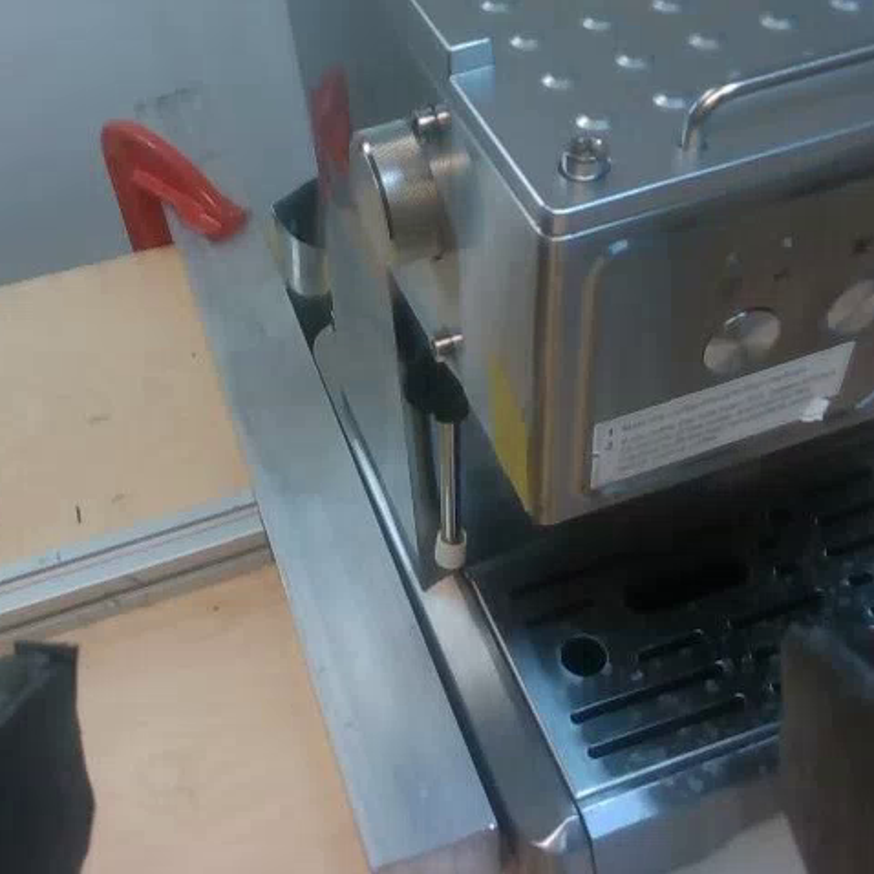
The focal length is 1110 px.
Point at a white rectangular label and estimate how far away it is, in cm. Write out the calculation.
Location: (717, 417)
Endpoints: (591, 455), (843, 378)
Size in the image = √((843 - 591)² + (455 - 378)²) = 264 px
Physical size ≈ 6.8 cm
Depth = focal length · physical size / size in the image = 1110 · 6.8 / 264 = 28.6 cm
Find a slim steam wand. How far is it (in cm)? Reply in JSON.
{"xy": [443, 463], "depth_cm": 42.0}
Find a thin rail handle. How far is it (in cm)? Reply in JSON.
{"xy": [818, 70], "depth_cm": 22.4}
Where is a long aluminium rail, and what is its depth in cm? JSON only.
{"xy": [33, 591], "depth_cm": 52.7}
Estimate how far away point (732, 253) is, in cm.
23.2
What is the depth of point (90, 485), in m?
0.599
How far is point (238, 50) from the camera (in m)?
0.799
